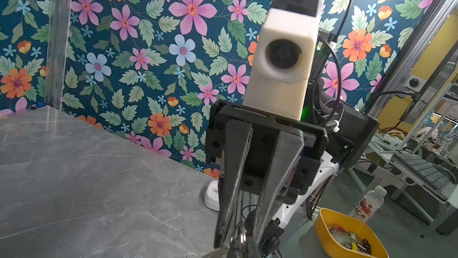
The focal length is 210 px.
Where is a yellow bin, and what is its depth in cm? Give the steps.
Location: (330, 217)
Endpoints: (315, 227), (387, 254)
Apparent size = sqrt((387 - 315)^2 + (254 - 227)^2) = 77 px
Actual size: about 25.9 cm
Distance = focal length * actual size / apparent size = 210 * 25.9 / 77 = 70.6 cm
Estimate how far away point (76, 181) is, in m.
0.519
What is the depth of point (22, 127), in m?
0.580
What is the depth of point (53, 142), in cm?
58.5
